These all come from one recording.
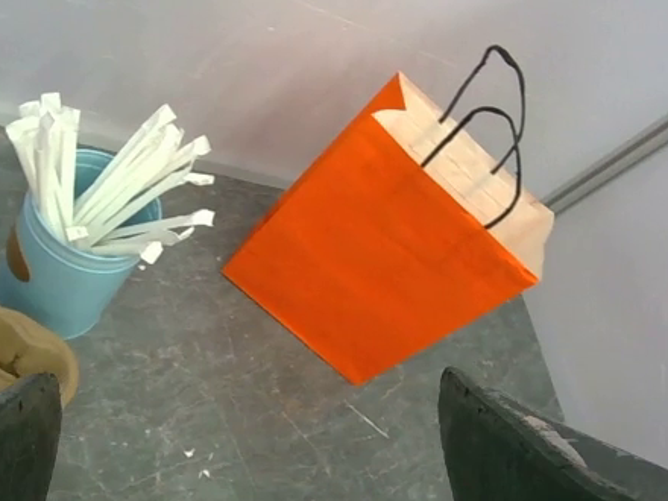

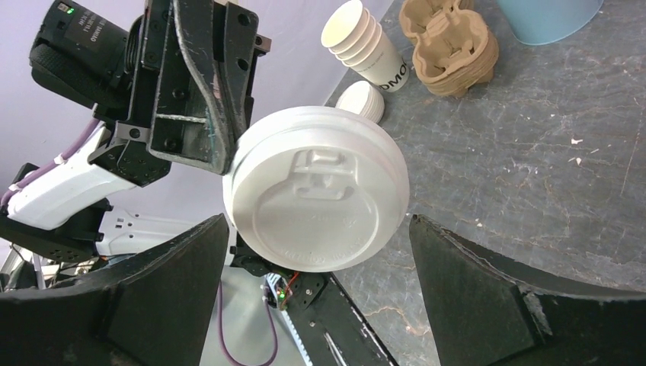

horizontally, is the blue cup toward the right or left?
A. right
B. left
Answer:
A
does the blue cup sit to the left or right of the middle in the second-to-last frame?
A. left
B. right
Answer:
A
